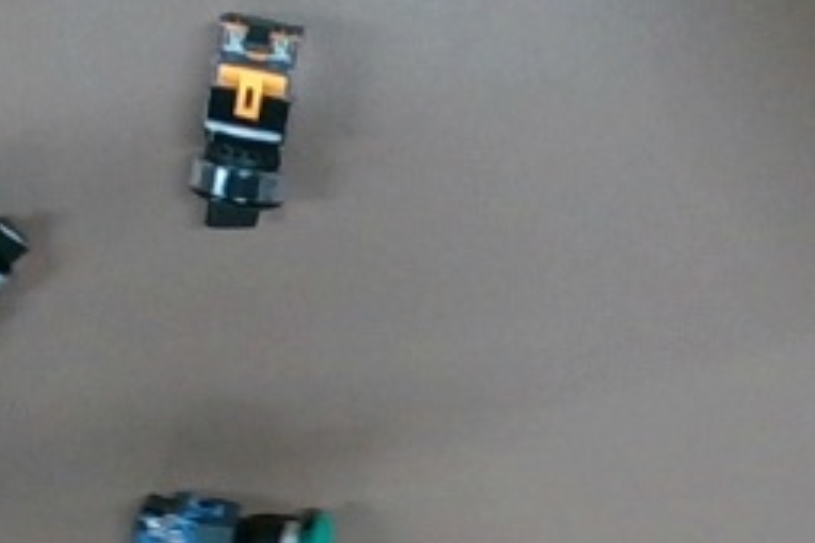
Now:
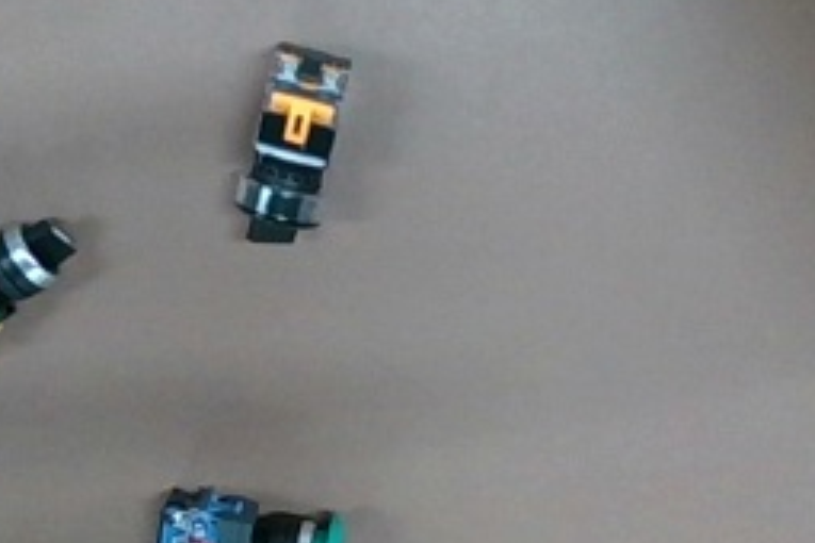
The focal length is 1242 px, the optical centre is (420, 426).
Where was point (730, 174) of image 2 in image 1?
[716, 124]
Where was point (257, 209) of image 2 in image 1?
[214, 192]
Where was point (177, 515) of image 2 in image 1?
[153, 523]
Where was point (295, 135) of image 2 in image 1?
[247, 109]
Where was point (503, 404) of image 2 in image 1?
[490, 384]
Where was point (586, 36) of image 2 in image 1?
out of view
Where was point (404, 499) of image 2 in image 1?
[392, 492]
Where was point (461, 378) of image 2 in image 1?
[444, 360]
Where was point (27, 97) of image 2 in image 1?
out of view
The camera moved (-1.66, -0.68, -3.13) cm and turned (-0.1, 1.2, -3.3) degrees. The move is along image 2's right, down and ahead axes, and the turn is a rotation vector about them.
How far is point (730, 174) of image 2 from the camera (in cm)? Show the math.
Same point in image 1: (716, 124)
Lens distortion: small
Without the rotation = (716, 124) rotated by (0.1, -1.2, 3.3) degrees = (706, 140)
Disparity in y = 140 − 174 = -34 px
Pixels from centre = 140 − 426 = -286 px
Depth = (focal length × move down − pixels from centre × move ahead) / disparity = (1242 × (-0.68) − (-286) × (-3.13)) / (-34) = (-844.56 − 895.18) / (-34) = -1739.74 / (-34) = 51.2 cm
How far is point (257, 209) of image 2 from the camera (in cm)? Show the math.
Same point in image 1: (214, 192)
Lens distortion: small
Without the rotation = (214, 192) rotated by (0.1, -1.2, 3.3) degrees = (201, 177)
Disparity in x = 201 − 257 = -56 px
Pixels from centre = 201 − 420 = -219 px
Depth = (focal length × move right − pixels from centre × move ahead) / disparity = (1242 × (-1.66) − (-219) × (-3.13)) / (-56) = (-2061.72 − 685.47) / (-56) = -2747.19 / (-56) = 49.1 cm
